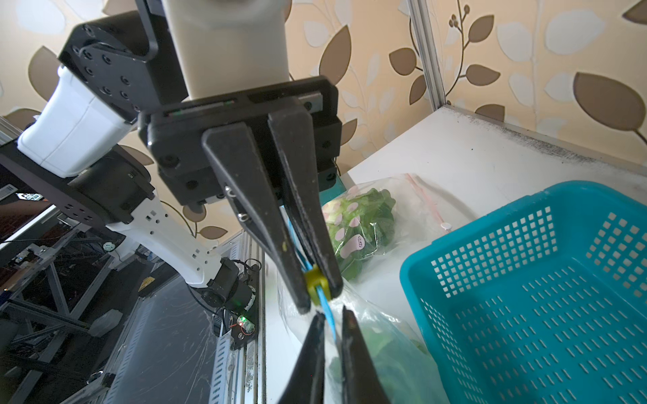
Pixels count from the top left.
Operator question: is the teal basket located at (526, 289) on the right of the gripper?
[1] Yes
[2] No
[1] Yes
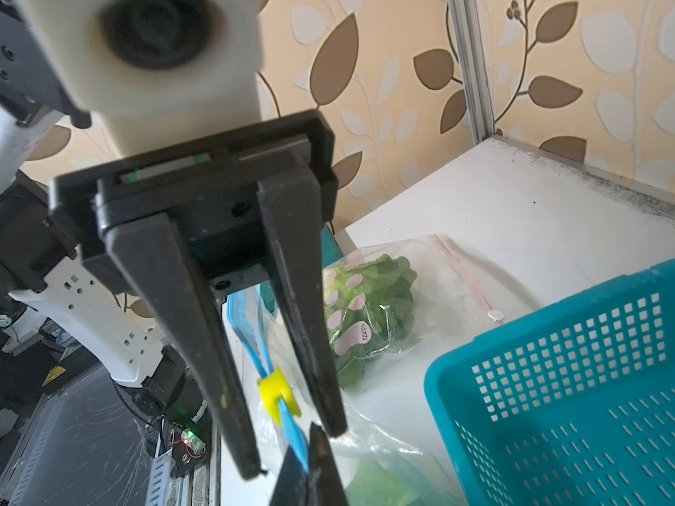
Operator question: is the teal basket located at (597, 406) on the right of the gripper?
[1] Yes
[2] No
[1] Yes
